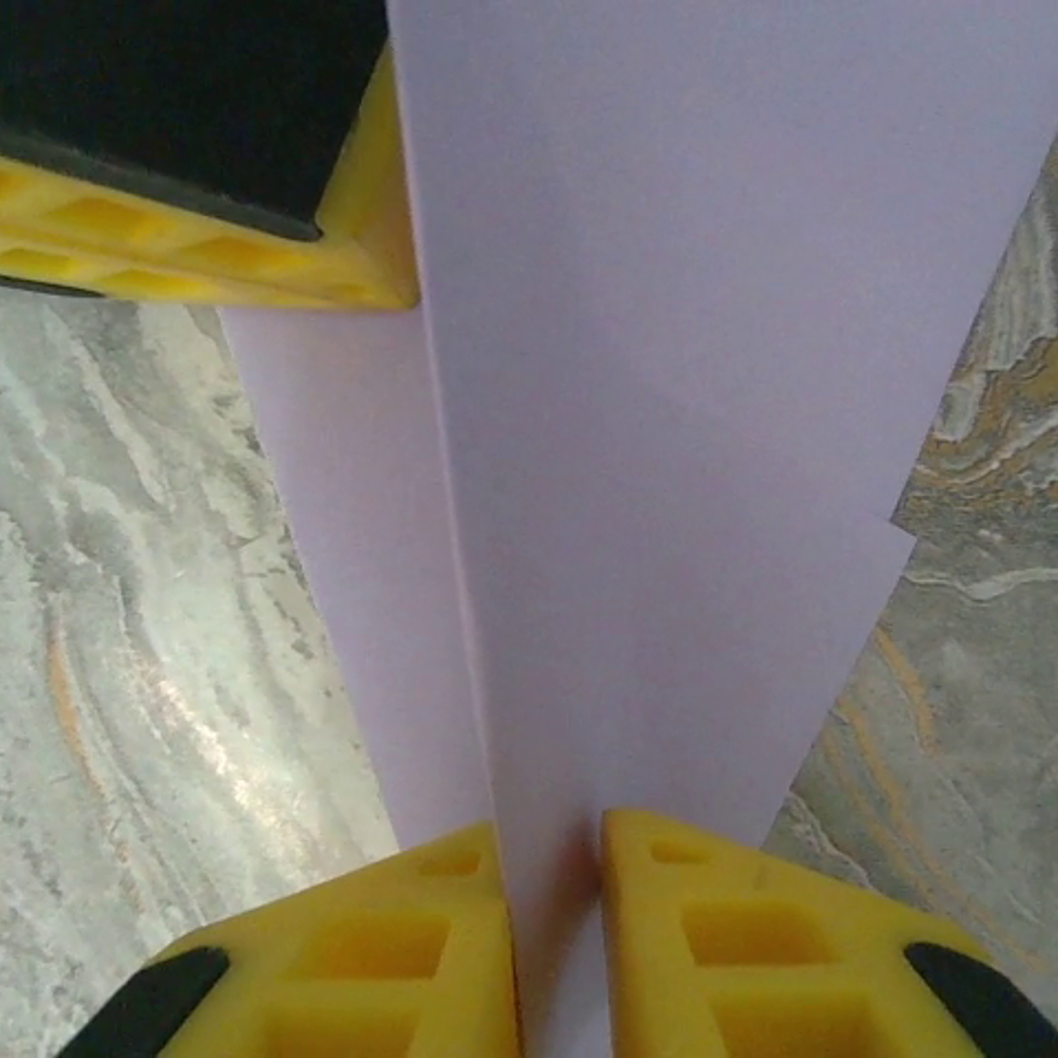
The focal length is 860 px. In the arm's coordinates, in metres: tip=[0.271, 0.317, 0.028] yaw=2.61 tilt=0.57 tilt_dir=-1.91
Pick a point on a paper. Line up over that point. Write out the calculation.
Paper: pixel (715, 232)
Going straight down, the gripper lands at: (571, 849)
Offset right in the picture ≈ 0.019 m
Offset up in the picture ≈ 0.072 m
Picture right, in the arm's axes = (cos(yaw), sin(yaw)) = (cos(2.61), sin(2.61)) = (-0.862, 0.507)
Picture up, in the arm's axes = (-sin(yaw), cos(yaw)) = (-0.507, -0.862)
Move = offset right × picture right + offset up × picture up = 0.019 × (-0.862, 0.507) + 0.072 × (-0.507, -0.862) = (-0.053, -0.052) m
New position = tip + move = (0.271, 0.317) + (-0.053, -0.052) = (0.218, 0.265) m
Distance to move = √((-0.053)² + (-0.052)²) = 0.074 m
Lined up before the move (within 0.02 m)? 0.074 ≥ 0.02, so no
